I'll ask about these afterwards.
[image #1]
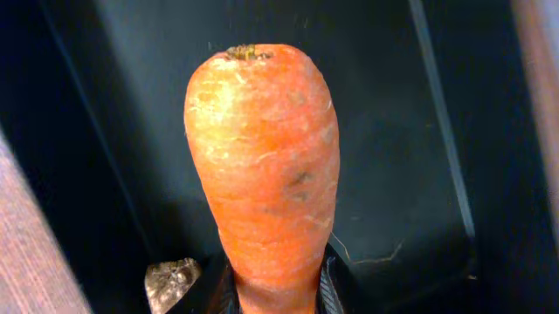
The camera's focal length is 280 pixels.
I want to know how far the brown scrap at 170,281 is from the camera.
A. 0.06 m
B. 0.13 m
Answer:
B
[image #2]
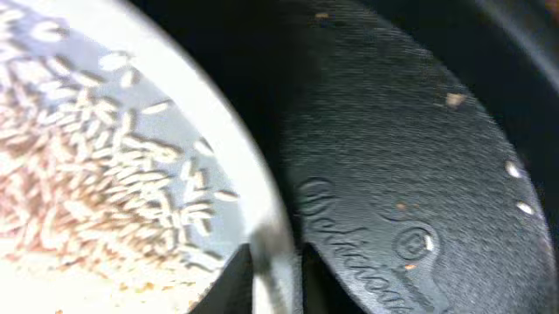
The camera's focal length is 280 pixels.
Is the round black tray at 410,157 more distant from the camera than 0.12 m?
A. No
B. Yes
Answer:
A
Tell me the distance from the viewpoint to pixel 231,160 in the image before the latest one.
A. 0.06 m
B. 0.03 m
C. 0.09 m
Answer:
A
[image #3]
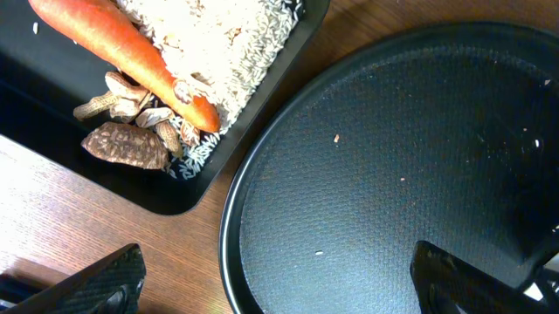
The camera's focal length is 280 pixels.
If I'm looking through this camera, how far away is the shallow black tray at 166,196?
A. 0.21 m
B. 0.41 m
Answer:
A
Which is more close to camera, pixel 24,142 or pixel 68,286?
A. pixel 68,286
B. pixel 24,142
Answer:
A
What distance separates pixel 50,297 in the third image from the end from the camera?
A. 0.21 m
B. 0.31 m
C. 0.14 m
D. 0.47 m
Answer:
C
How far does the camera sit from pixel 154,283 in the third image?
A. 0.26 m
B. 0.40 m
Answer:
A
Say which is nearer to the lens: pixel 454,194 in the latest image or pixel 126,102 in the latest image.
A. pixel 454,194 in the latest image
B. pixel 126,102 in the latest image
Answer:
B
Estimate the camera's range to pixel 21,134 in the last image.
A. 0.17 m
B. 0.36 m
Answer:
A
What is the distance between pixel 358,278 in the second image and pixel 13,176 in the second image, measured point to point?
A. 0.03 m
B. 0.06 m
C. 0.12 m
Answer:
C
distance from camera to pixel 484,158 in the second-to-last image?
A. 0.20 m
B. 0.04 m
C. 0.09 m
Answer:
C
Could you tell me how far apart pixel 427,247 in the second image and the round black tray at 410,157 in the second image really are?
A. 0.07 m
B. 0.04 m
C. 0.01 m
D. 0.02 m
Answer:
B
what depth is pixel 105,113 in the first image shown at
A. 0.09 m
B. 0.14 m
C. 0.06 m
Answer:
B
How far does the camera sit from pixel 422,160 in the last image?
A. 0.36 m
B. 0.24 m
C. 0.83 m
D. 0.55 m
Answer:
B
